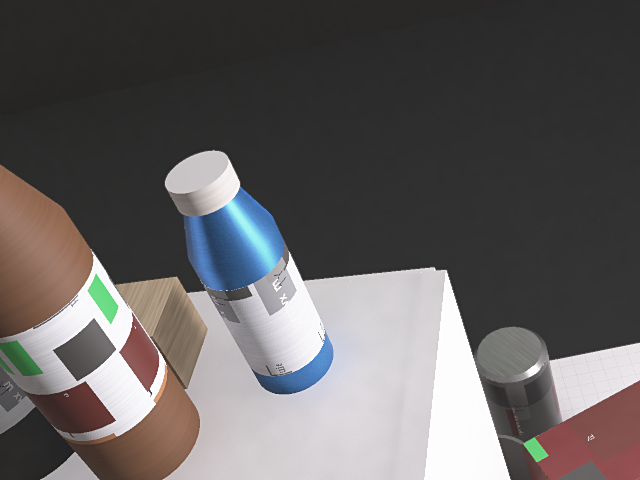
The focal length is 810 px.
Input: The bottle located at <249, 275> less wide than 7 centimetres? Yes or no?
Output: Yes
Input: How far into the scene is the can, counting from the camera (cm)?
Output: 71.0 centimetres
